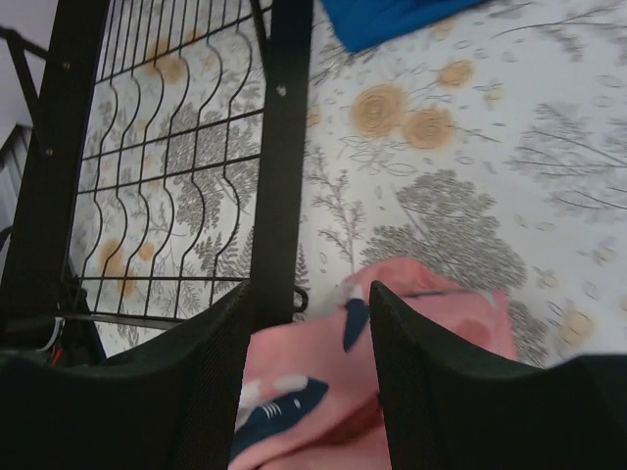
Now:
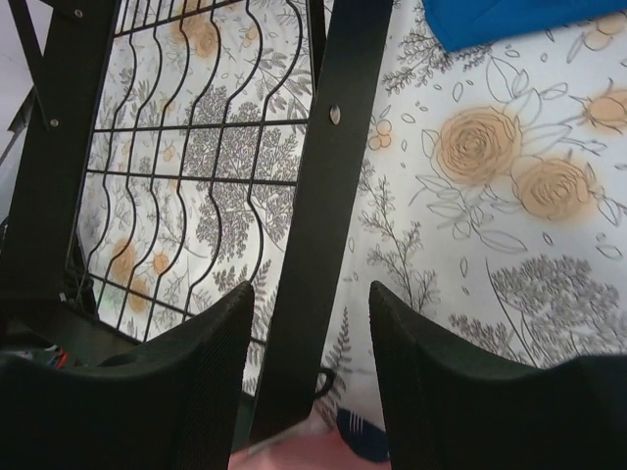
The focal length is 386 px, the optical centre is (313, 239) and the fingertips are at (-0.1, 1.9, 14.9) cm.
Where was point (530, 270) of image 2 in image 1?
[420, 184]
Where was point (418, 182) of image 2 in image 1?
[342, 142]
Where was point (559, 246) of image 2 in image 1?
[436, 164]
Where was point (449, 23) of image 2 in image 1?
[349, 32]
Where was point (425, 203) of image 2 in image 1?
[348, 155]
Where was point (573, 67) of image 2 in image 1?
[429, 52]
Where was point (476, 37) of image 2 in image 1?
[368, 40]
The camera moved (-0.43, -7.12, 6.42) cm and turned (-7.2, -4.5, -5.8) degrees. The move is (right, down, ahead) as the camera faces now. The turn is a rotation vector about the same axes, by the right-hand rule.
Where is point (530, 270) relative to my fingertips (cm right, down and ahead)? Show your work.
Same point in image 1: (420, 184)
Lens distortion: small
With the camera's turn undone = (420, 184) rotated by (7.2, 4.5, 5.8) degrees = (464, 145)
Parallax in y = 145 - 270 = -125 px
Pixels from centre = 145 - 239 = -94 px
Depth = (focal length · move down - pixels from centre · move ahead) / parallax = (386 · (-7.12) - (-94) · 6.42) / (-125) = (-2748.32 - (-603.48)) / (-125) = -2144.84 / (-125) = 17.2 cm
Right of the camera = (x - centre x) · depth / focal length = (530 - 313) · 17.2 / 386 = 9.7 cm
Down from the camera = (y - centre y) · depth / focal length = (270 - 239) · 17.2 / 386 = 1.4 cm
From the fingertips = (right, down, depth) - fingertips = (9.7, 1.4, 17.2) - (-0.1, 1.9, 14.9) = (9.8, -0.5, 2.3) cm
Would closing now pinch that exact spot? no
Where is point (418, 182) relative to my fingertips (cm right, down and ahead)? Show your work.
Same point in image 1: (342, 142)
Lens distortion: small
With the camera's turn undone = (342, 142) rotated by (7.2, 4.5, 5.8) degrees = (387, 92)
Parallax in y = 92 - 182 = -90 px
Pixels from centre = 92 - 239 = -147 px
Depth = (focal length · move down - pixels from centre · move ahead) / parallax = (386 · (-7.12) - (-147) · 6.42) / (-90) = (-2748.32 - (-943.74)) / (-90) = -1804.58 / (-90) = 20.1 cm
Right of the camera = (x - centre x) · depth / focal length = (418 - 313) · 20.1 / 386 = 5.5 cm
Down from the camera = (y - centre y) · depth / focal length = (182 - 239) · 20.1 / 386 = -3.0 cm
From the fingertips = (right, down, depth) - fingertips = (5.5, -3.0, 20.1) - (-0.1, 1.9, 14.9) = (5.6, -4.9, 5.2) cm
Would closing now pinch that exact spot? no
